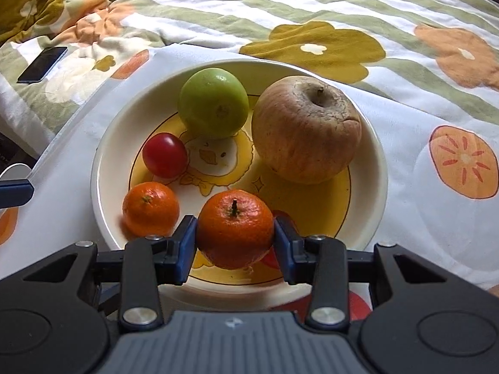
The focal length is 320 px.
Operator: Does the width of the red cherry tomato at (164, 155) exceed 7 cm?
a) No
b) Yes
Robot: a
